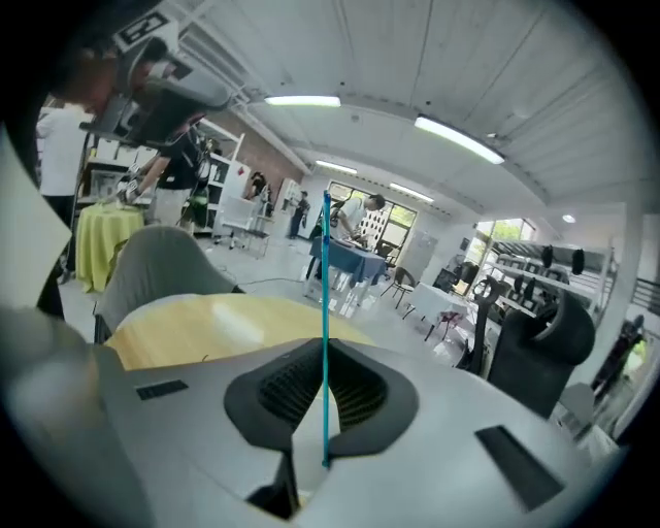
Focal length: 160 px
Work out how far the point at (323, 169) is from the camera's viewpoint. Approx. 496 cm
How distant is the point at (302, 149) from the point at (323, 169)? Approx. 134 cm
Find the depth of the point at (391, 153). Approx. 279 cm
